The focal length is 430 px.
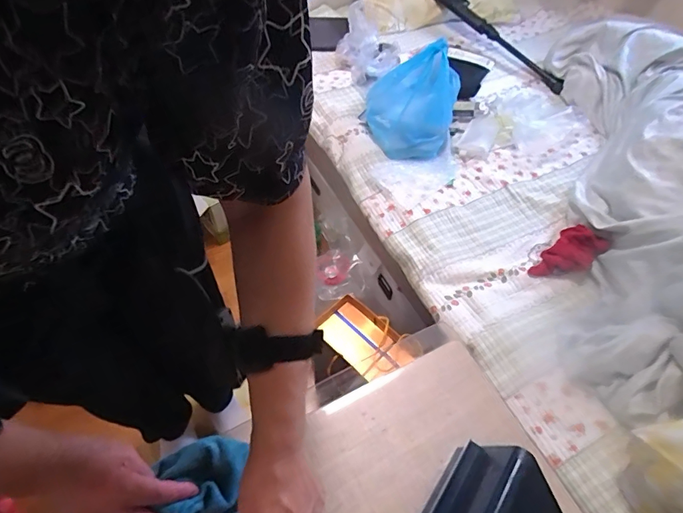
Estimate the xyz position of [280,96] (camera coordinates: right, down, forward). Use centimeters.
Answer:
(-3.6, -9.6, 25.8)

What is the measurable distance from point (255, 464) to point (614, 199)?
1.005m

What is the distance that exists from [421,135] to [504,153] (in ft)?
0.847

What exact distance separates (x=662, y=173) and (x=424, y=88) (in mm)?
593

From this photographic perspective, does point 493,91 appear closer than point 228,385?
No

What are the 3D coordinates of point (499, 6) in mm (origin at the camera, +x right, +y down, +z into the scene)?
(614, -967, 1671)

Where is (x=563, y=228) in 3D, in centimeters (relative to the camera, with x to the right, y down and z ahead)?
(56.0, -6.9, 108.6)

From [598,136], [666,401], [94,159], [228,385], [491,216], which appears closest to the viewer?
[94,159]

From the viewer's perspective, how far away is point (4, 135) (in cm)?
20.3

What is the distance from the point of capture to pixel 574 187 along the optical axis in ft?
3.752

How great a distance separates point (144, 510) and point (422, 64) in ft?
3.753

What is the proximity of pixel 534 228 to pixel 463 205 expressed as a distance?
0.186 meters

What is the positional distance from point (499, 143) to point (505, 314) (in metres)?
0.594

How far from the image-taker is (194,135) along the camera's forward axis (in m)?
0.242

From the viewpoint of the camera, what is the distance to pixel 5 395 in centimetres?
38.9

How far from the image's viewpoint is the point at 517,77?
146.9 cm

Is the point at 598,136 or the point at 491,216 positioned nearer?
the point at 491,216

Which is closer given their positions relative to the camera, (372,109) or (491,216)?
(491,216)

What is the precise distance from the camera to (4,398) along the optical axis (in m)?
0.387

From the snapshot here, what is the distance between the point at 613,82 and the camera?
4.241 ft

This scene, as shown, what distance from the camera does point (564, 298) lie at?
94.1 cm

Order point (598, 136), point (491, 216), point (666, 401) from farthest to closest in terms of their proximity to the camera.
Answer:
1. point (598, 136)
2. point (491, 216)
3. point (666, 401)

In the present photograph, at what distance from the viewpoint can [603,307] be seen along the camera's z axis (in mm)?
871
